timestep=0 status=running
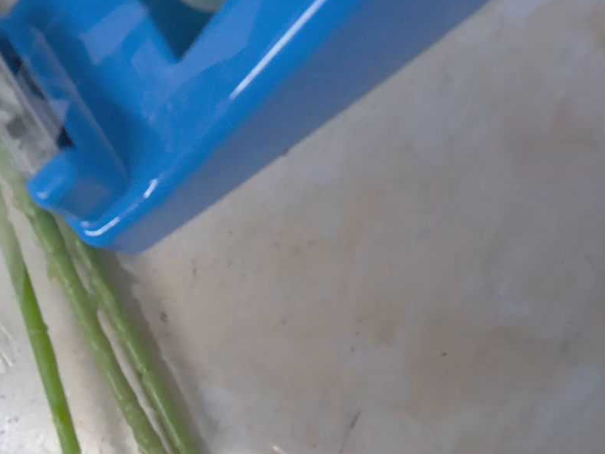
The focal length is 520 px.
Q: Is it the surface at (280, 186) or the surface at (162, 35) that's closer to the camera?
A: The surface at (162, 35)
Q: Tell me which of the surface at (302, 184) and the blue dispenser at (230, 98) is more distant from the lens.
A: The surface at (302, 184)
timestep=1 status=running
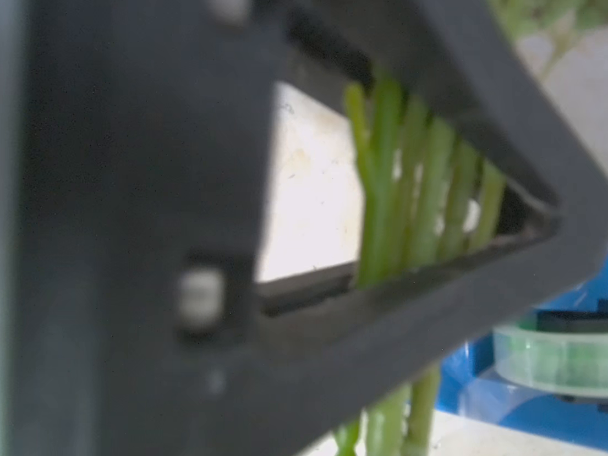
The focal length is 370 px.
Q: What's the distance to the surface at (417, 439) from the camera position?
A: 5.9 centimetres
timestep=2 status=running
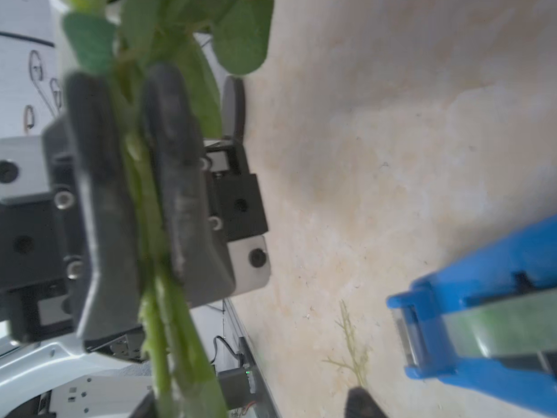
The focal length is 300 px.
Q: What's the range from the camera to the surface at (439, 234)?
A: 18.0 centimetres
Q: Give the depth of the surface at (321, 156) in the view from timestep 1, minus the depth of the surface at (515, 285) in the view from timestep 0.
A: 4.1 centimetres
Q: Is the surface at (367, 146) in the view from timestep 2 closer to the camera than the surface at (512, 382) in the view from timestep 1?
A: No
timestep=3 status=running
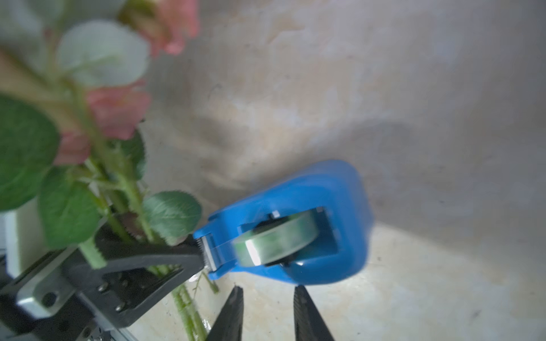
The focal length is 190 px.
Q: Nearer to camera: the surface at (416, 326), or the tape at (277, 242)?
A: The tape at (277, 242)
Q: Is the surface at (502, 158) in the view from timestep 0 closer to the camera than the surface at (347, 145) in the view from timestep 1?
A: Yes
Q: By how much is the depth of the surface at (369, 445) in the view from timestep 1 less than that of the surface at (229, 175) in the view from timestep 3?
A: 11.2 centimetres
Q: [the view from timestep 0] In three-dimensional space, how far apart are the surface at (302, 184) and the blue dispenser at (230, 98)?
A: 3.9 centimetres
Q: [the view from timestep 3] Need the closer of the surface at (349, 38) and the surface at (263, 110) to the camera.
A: The surface at (349, 38)
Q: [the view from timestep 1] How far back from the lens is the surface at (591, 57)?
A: 12.6 centimetres
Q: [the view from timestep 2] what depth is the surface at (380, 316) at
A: 23.1 centimetres
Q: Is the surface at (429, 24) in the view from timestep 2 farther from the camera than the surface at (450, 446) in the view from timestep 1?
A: Yes
